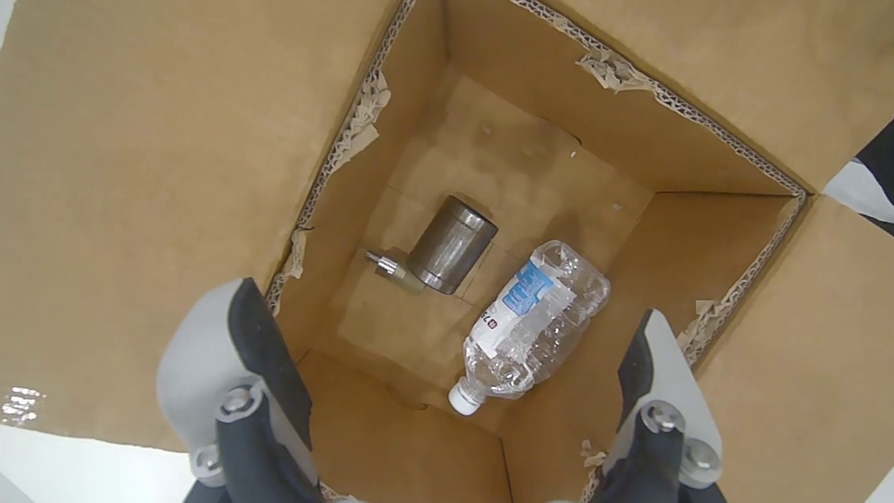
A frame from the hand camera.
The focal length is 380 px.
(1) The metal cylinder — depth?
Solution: 300 mm
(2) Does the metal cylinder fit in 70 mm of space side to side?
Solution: yes
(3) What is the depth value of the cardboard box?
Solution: 151 mm
